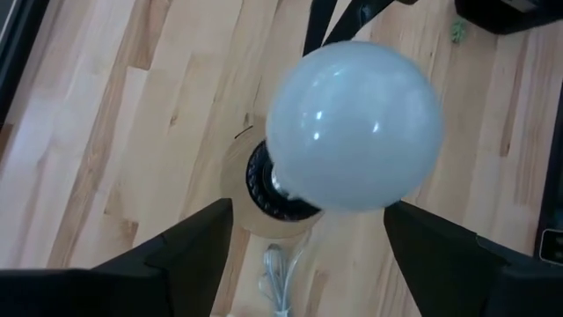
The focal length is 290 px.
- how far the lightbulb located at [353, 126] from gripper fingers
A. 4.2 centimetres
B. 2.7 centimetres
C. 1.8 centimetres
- A. 4.2 centimetres
